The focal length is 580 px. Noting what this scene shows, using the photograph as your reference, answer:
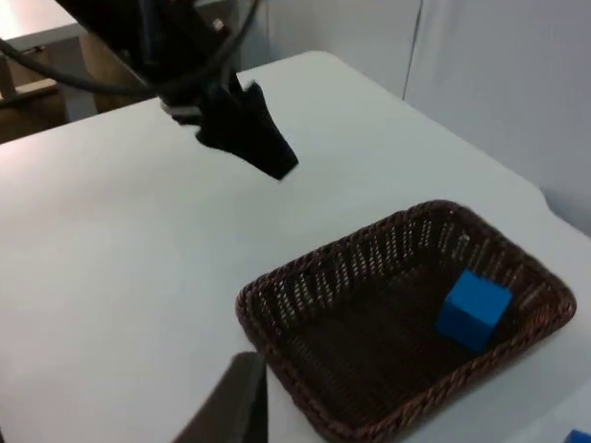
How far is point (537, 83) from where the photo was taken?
0.734 m

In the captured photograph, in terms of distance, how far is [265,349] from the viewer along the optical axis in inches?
19.95

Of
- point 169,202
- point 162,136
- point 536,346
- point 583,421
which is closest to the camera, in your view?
point 583,421

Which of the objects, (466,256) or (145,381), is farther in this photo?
(466,256)

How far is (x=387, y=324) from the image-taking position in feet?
1.971

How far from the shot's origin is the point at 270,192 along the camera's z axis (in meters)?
0.761

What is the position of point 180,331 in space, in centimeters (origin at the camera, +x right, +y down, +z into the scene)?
(-11.6, 11.2, 59.2)

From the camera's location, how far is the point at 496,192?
30.76 inches

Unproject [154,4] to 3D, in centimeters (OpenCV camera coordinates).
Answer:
(-8.6, -13.3, 36.4)

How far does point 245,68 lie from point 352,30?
15.27 inches

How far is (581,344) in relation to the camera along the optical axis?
23.80 inches

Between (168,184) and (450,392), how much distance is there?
0.445 meters

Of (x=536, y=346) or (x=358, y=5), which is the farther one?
(x=358, y=5)

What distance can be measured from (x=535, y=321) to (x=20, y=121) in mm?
2104

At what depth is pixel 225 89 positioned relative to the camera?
1.227ft

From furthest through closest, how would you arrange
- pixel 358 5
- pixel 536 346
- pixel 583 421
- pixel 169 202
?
pixel 358 5 → pixel 169 202 → pixel 536 346 → pixel 583 421

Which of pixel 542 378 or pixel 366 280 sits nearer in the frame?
pixel 542 378

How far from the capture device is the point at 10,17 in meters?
1.068

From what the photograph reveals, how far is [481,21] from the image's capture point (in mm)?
769

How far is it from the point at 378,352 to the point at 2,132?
78.08 inches

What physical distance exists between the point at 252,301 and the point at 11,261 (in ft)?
0.966

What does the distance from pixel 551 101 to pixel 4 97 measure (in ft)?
6.945

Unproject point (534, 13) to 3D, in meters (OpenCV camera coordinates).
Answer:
(0.282, -0.245, 0.703)
